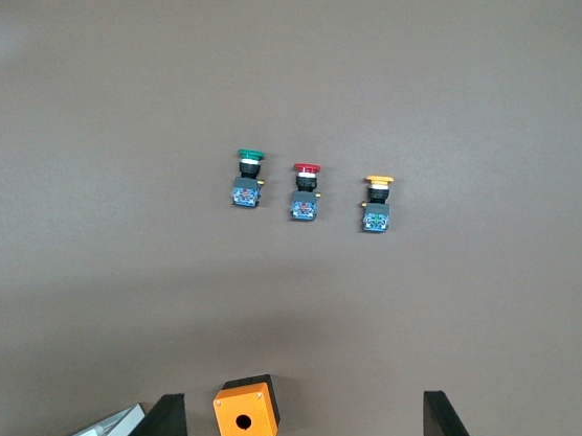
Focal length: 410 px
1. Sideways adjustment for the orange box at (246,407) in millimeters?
104 to the left
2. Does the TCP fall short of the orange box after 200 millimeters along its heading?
Yes
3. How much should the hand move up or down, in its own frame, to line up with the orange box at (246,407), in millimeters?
201 down
